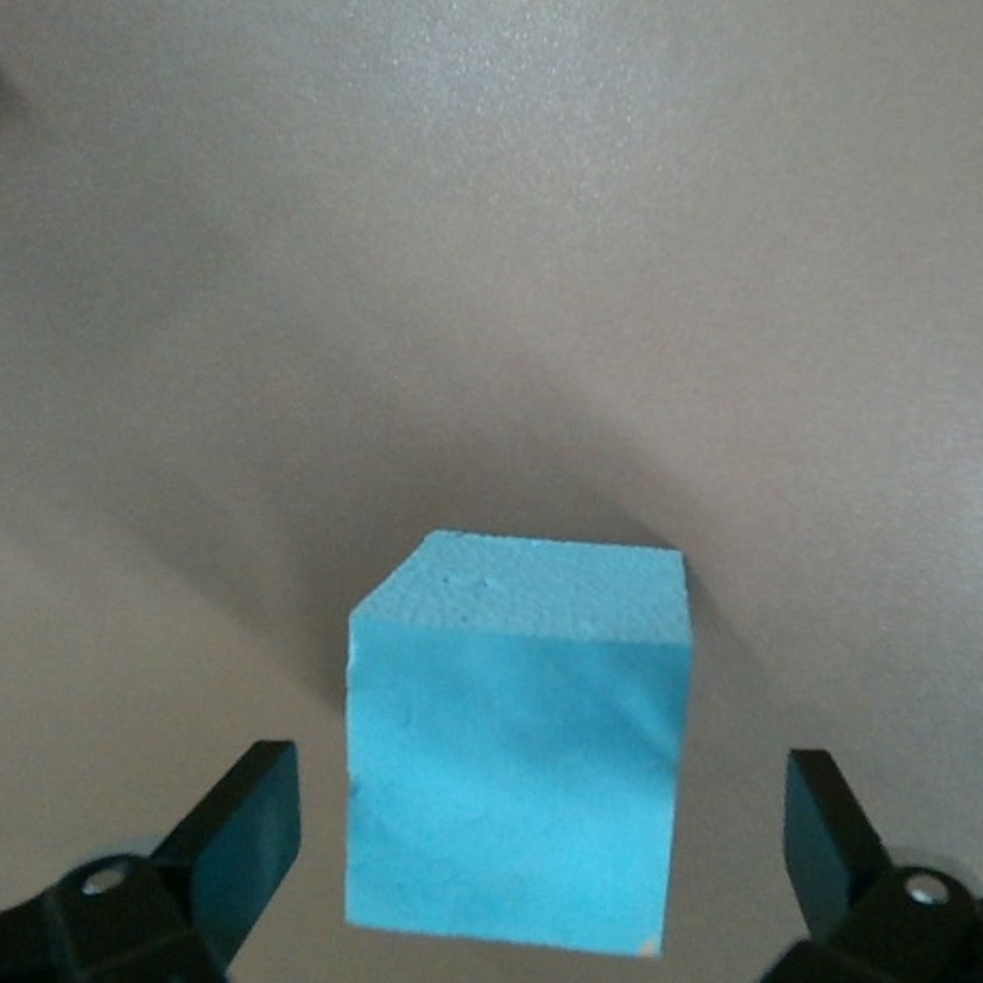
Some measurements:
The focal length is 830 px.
(1) For the gripper to line up with the light blue matte foam cube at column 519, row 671, what vertical move in the gripper frame is needed?
Solution: 3.2 cm up
(2) Estimate depth: the light blue matte foam cube.
Solution: ~14.0 cm
